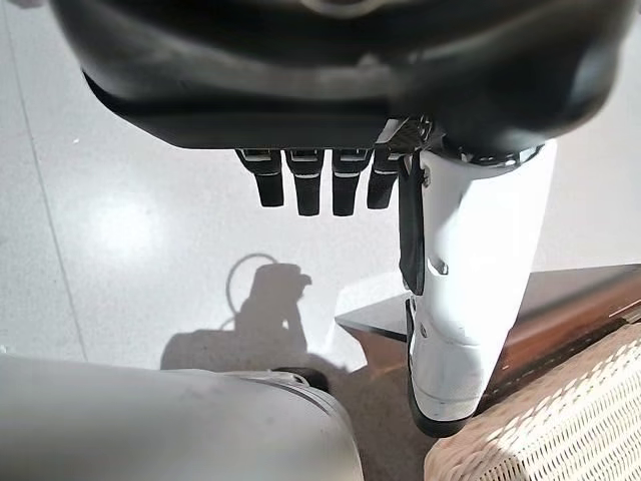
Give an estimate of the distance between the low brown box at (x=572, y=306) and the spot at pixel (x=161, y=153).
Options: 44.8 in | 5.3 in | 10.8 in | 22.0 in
22.0 in
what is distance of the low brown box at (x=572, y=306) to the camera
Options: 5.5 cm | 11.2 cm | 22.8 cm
22.8 cm
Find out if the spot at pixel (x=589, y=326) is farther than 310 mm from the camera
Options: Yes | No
No
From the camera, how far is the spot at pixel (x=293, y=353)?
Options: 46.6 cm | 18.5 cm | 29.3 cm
46.6 cm
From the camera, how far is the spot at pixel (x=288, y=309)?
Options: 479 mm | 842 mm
479 mm
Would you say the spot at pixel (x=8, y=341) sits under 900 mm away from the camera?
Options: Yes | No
Yes
